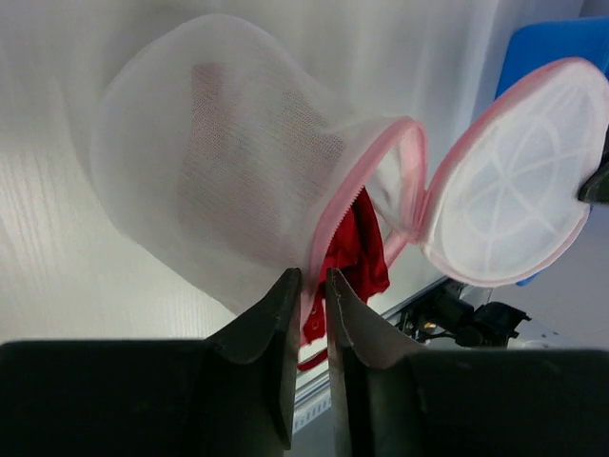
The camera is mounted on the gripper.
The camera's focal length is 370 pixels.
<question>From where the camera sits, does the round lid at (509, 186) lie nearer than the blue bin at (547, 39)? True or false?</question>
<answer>true</answer>
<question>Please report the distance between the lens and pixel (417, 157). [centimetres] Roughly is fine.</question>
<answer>21 centimetres</answer>
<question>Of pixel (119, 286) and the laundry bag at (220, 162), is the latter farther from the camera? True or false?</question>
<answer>false</answer>
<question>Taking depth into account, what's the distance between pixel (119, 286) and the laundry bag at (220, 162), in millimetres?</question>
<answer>157 millimetres</answer>
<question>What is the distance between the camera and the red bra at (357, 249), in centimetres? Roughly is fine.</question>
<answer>19 centimetres</answer>
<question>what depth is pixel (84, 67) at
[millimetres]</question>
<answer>202 millimetres</answer>
